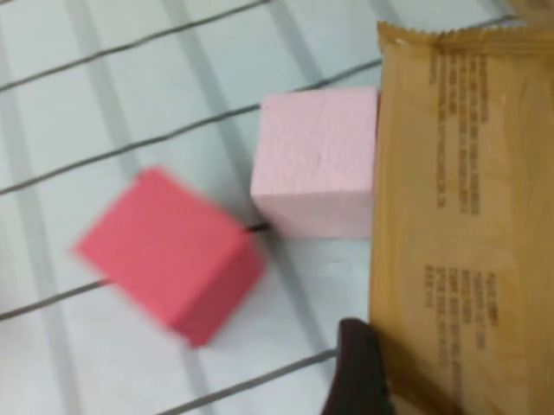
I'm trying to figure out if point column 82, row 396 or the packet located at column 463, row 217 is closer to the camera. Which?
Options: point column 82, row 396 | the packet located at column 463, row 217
the packet located at column 463, row 217
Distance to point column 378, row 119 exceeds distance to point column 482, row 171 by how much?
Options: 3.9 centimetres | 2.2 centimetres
2.2 centimetres
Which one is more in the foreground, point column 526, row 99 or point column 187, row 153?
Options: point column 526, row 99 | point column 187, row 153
point column 526, row 99
